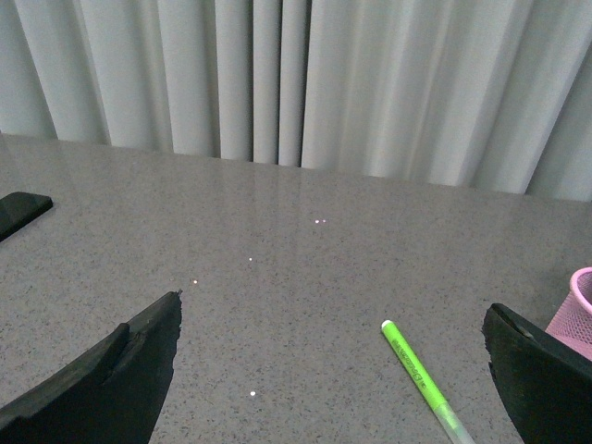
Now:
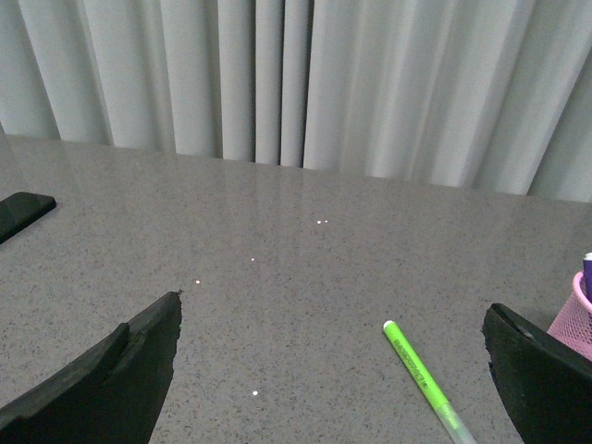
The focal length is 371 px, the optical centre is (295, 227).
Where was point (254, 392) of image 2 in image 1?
[252, 393]
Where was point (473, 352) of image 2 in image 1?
[471, 352]
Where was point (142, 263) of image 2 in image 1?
[140, 263]
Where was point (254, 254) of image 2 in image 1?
[252, 254]
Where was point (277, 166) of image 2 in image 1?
[274, 165]
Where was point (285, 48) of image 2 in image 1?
[283, 47]
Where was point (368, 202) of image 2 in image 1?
[366, 201]
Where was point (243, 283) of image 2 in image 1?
[241, 283]
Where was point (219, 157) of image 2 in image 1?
[217, 157]
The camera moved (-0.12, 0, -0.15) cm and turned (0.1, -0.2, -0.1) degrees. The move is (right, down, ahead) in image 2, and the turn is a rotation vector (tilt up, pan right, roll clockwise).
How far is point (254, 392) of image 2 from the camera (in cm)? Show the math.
Match in image 1: (252, 393)
Lens distortion: small
With the camera's turn undone = (252, 393) rotated by (-0.1, 0.2, 0.1) degrees = (253, 394)
Parallax in y = 394 - 392 = 2 px, too small to triangulate
Estimated depth ≈ 31.9 cm
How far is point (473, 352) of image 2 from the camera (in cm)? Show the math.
Match in image 1: (471, 352)
Lens distortion: small
With the camera's turn undone = (471, 352) rotated by (-0.1, 0.2, 0.1) degrees = (472, 353)
Parallax in x = 472 - 473 = -1 px, too small to triangulate
Estimated depth ≈ 36.4 cm
